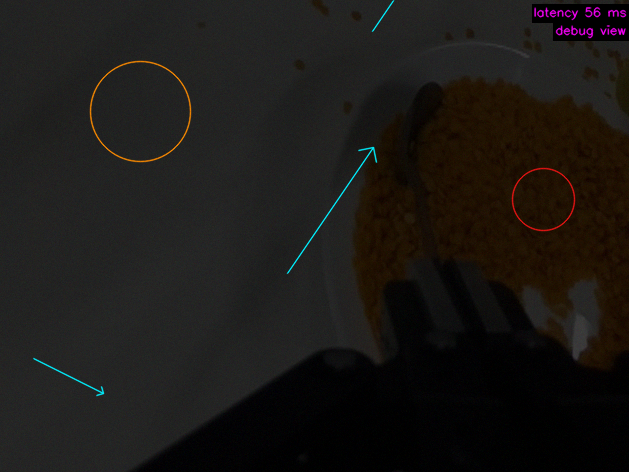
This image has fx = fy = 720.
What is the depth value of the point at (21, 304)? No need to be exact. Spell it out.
nineteen centimetres
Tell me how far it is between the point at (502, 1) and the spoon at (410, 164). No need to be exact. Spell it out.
twelve centimetres
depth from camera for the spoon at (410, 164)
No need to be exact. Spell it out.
twenty-four centimetres
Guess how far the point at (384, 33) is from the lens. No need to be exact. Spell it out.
twenty-eight centimetres
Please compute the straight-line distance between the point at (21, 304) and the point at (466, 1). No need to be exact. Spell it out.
twenty-two centimetres
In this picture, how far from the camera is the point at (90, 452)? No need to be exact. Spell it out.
eighteen centimetres
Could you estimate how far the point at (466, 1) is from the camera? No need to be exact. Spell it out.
thirty-one centimetres
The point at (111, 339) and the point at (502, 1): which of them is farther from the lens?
the point at (502, 1)
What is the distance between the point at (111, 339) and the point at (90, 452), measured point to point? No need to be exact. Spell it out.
three centimetres
